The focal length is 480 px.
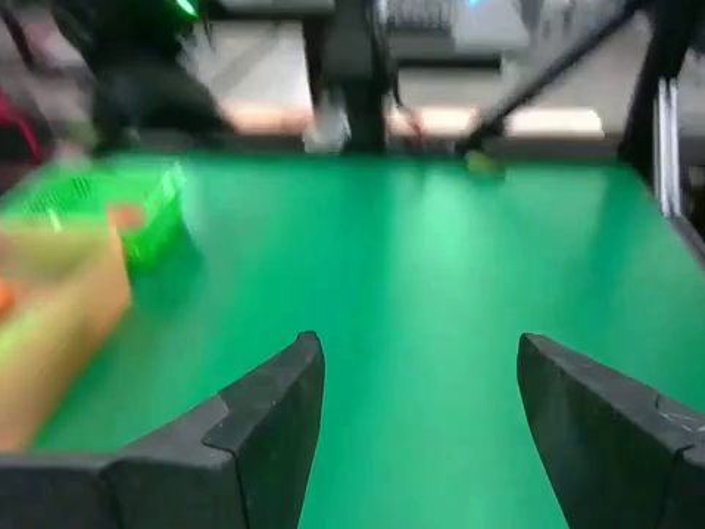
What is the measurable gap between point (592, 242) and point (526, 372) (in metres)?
0.447

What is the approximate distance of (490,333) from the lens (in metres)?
0.395

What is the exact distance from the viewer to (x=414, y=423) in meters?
0.334

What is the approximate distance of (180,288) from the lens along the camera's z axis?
468 millimetres

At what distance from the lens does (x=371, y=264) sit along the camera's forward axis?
0.479 m

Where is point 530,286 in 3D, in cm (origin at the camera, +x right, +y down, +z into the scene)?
(16.8, 2.1, 43.9)

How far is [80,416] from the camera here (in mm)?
358

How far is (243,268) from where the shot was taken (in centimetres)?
48.5

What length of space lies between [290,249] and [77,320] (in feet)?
0.667

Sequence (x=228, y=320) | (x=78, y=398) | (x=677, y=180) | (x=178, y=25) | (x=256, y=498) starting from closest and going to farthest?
(x=256, y=498) → (x=178, y=25) → (x=78, y=398) → (x=228, y=320) → (x=677, y=180)

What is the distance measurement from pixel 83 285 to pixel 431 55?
734mm

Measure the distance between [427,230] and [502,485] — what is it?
286 mm

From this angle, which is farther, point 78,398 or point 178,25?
point 78,398

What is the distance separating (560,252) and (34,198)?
55.0cm

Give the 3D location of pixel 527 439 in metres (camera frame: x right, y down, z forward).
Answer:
(0.120, 0.120, 0.318)

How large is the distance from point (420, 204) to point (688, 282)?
286mm

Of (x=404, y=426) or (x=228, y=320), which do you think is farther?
(x=228, y=320)

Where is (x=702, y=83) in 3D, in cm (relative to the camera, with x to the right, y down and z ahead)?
(239.6, -124.0, 310.9)

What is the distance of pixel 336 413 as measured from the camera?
34.6 cm

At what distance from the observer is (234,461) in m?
0.059

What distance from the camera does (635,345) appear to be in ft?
1.232

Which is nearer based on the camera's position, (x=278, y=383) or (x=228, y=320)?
(x=278, y=383)

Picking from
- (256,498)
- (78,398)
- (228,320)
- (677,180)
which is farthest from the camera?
(677,180)
